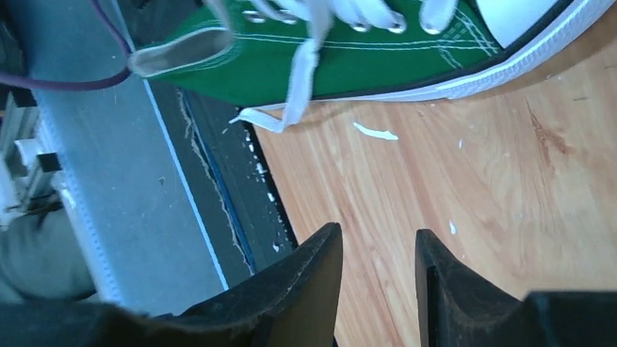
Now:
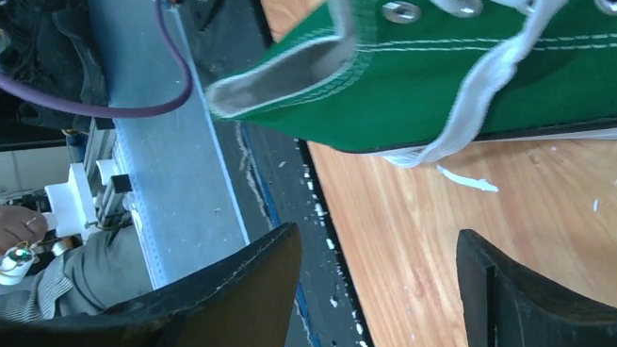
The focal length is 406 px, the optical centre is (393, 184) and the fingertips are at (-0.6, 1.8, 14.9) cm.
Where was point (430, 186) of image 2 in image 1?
[349, 139]
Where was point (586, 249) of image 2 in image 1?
[456, 176]
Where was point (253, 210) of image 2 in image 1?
[199, 175]
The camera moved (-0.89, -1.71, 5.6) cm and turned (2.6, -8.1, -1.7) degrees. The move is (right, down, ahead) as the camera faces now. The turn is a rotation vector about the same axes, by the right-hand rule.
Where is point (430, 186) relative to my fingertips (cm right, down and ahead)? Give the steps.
Same point in image 1: (349, 139)
Lens distortion: small
Corrected for the turn = (349, 139) rotated by (-2.6, 8.1, 1.7) degrees = (408, 157)
Shift in y = 157 − 186 = -29 px
Pixels from centre = 157 − 184 = -27 px
Depth = (focal length × move down − pixels from centre × move ahead) / shift = (406 × (-1.71) − (-27) × 5.6) / (-29) = (-694.26 − (-151.2)) / (-29) = -543.06 / (-29) = 18.7 cm
Right of the camera = (x − centre x) × depth / focal length = (430 − 393) × 18.7 / 406 = 1.7 cm
Down from the camera = (y − centre y) × depth / focal length = (186 − 184) × 18.7 / 406 = 0.1 cm
Offset = (right, down, depth) − fingertips = (1.7, 0.1, 18.7) − (-0.6, 1.8, 14.9) = (2.3, -1.7, 3.8) cm
Between the fingers? no
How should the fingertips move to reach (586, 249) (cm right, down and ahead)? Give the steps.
Same point in image 1: (456, 176)
Lens distortion: small
Corrected for the turn = (456, 176) rotated by (-2.6, 8.1, 1.7) degrees = (516, 197)
Shift in x = 516 − 586 = -70 px
Pixels from centre = 516 − 393 = 123 px
Depth = (focal length × move right − pixels from centre × move ahead) / shift = (406 × (-0.89) − 123 × 5.6) / (-70) = (-361.34 − 688.8) / (-70) = -1050.14 / (-70) = 15.0 cm
Right of the camera = (x − centre x) × depth / focal length = (586 − 393) × 15.0 / 406 = 7.1 cm
Down from the camera = (y − centre y) × depth / focal length = (249 − 184) × 15.0 / 406 = 2.4 cm
Offset = (right, down, depth) − fingertips = (7.1, 2.4, 15.0) − (-0.6, 1.8, 14.9) = (7.7, 0.6, 0.1) cm
Between the fingers? no
